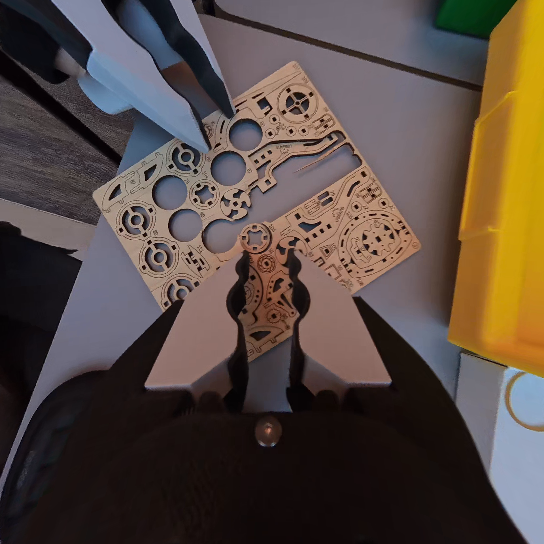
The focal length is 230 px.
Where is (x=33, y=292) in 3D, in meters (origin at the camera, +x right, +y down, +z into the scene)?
(-0.284, 0.025, 0.272)

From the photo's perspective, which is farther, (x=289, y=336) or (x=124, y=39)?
(x=289, y=336)

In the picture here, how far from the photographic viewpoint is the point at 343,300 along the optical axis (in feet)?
0.304

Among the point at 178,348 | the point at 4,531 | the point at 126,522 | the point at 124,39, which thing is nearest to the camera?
the point at 126,522

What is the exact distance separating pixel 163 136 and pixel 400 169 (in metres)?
0.181

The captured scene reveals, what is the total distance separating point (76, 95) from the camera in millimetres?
944

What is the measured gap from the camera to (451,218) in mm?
167

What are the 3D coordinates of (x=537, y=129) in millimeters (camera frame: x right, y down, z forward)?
(138, -74, 118)

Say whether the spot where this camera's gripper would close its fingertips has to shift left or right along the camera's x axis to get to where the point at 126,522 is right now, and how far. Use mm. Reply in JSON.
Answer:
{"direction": "left", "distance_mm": 23}

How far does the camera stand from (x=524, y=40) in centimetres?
12.3

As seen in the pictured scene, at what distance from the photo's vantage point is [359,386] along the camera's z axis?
0.206ft

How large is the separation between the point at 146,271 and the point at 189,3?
15.9 cm

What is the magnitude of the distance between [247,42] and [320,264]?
7.23 inches

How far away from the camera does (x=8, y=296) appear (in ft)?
0.894

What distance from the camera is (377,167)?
6.72 inches

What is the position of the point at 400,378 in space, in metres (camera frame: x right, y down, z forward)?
(0.036, 0.030, 0.065)

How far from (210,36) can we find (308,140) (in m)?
0.117

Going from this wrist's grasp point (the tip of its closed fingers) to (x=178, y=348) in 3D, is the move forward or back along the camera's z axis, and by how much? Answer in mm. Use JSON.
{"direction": "back", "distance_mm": 80}

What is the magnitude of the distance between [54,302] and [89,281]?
6.49 inches

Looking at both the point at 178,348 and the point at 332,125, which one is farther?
the point at 332,125

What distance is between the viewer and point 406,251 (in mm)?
162

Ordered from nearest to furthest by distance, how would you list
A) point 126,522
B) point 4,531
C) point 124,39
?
point 126,522, point 124,39, point 4,531

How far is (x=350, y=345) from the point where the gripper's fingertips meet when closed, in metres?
0.091

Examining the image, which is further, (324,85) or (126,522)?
(324,85)

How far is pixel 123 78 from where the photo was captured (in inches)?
4.26

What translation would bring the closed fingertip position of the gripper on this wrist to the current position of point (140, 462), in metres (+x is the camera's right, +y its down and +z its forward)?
(-0.025, 0.051, -0.108)

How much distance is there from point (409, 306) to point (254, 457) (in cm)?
15.5
